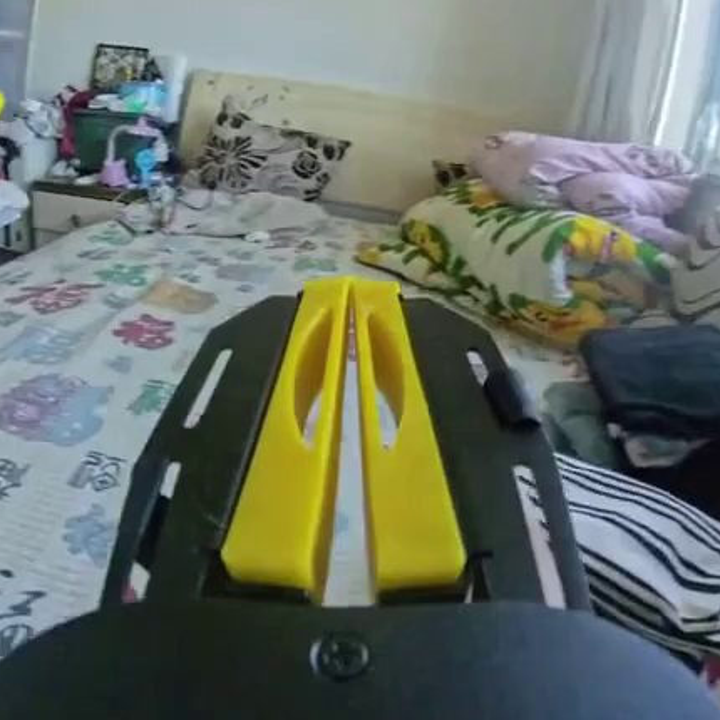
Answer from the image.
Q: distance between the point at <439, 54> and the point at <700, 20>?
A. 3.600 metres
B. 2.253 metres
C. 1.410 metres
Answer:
C
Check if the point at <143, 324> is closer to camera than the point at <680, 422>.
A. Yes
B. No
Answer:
B
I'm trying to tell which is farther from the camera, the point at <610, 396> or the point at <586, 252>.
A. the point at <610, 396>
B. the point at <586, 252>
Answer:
B
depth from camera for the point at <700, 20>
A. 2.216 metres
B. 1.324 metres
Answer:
B
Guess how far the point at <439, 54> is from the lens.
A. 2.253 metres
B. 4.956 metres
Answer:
A
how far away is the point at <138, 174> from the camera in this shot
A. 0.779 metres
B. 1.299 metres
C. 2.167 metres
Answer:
C
